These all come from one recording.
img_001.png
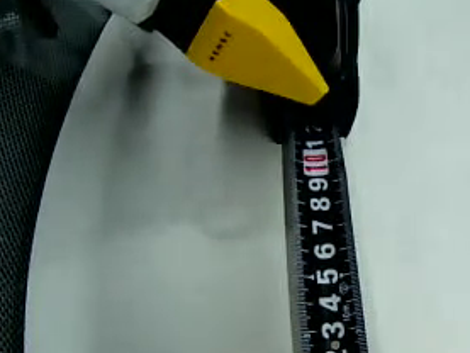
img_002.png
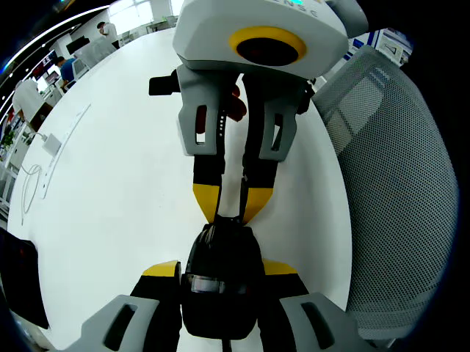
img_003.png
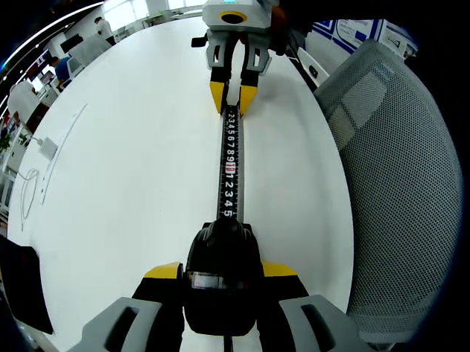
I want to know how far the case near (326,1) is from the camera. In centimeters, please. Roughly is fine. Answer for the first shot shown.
About 12cm.
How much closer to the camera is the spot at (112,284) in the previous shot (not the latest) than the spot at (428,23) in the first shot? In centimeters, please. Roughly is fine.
7cm.
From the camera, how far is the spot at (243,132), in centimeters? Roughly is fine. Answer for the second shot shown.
About 21cm.
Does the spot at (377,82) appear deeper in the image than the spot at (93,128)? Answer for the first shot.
No.
